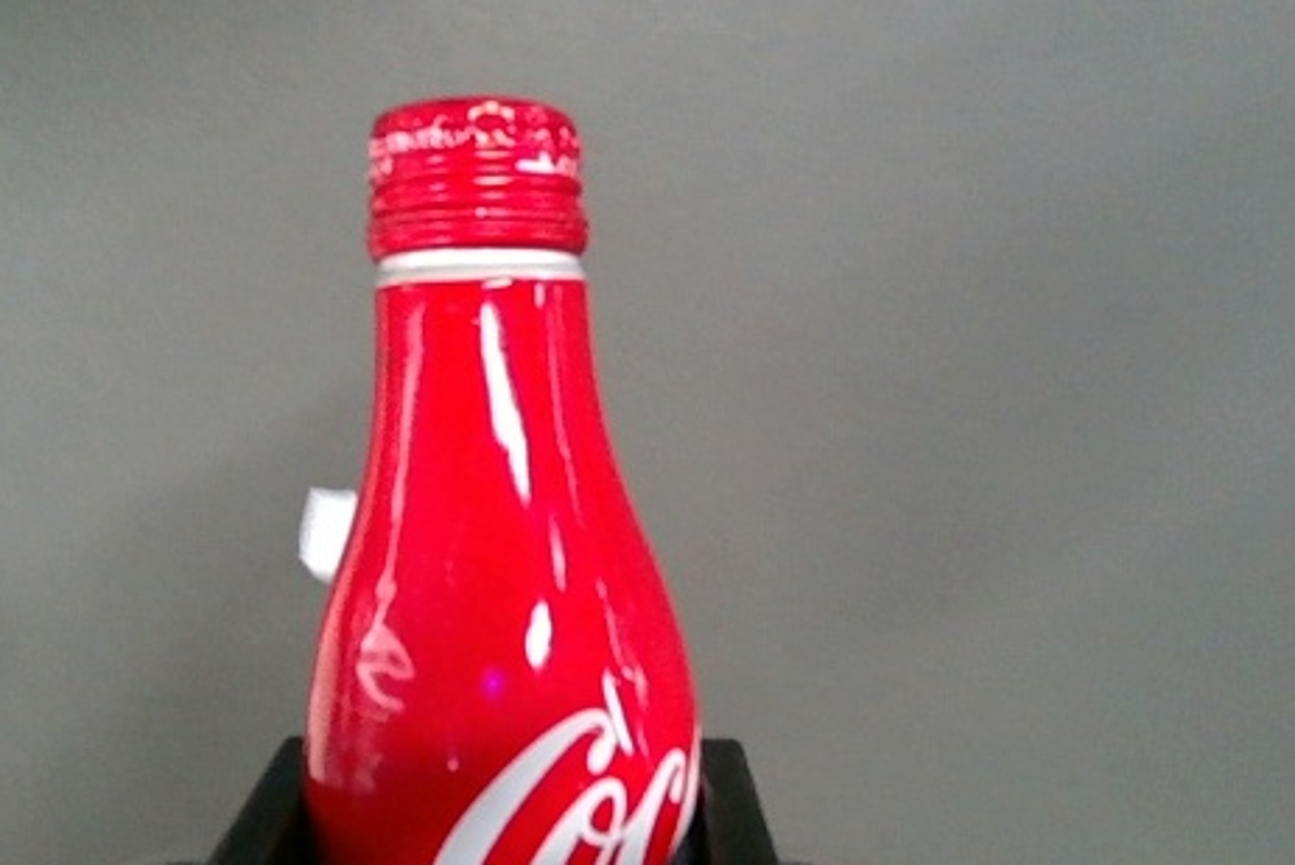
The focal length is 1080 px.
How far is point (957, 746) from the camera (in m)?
0.440
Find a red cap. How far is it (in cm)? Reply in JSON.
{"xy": [462, 169], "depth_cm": 12.8}
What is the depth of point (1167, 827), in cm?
46.6
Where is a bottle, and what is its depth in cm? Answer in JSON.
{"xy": [502, 726], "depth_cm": 12.0}
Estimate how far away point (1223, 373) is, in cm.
42.5
